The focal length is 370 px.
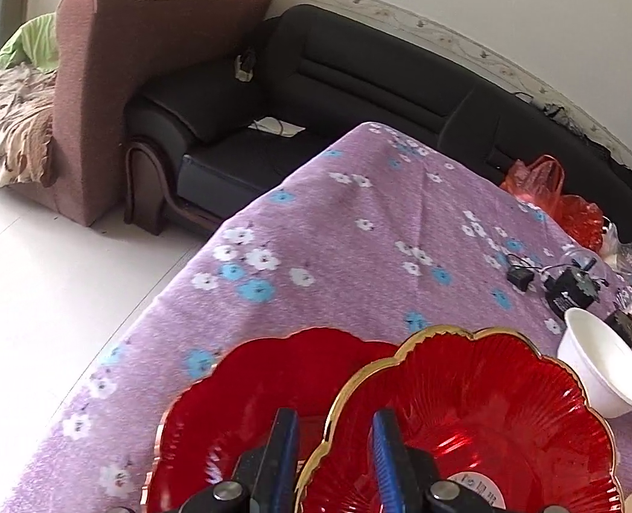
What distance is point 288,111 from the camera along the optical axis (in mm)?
1399

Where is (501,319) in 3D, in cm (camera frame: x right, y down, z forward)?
(19.9, 6.3, 36.0)

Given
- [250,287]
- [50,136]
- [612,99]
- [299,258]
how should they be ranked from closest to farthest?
[250,287] → [299,258] → [50,136] → [612,99]

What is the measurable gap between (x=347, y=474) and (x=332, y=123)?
1389mm

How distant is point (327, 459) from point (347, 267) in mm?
229

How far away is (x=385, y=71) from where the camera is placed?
4.307 feet

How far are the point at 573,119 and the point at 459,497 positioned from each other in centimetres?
181.0

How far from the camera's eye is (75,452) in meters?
0.15

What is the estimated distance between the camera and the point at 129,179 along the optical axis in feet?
4.01

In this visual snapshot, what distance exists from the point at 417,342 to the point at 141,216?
4.586ft

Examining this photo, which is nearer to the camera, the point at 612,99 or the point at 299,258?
the point at 299,258

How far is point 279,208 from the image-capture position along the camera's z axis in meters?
0.36

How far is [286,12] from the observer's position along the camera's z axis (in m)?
1.32

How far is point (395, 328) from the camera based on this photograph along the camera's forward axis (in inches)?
11.84

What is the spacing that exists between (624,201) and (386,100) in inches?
42.85

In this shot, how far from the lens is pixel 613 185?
46.18 inches

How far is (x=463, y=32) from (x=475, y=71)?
19.0cm

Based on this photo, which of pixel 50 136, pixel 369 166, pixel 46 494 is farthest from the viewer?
pixel 50 136

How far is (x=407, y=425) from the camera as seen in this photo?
0.449 feet

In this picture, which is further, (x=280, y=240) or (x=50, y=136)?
(x=50, y=136)

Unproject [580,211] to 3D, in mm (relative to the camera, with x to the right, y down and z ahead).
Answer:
(893, -195, 1033)

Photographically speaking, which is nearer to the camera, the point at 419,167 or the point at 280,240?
the point at 280,240

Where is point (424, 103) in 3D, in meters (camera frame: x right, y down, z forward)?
(0.402, -0.607, 1.315)
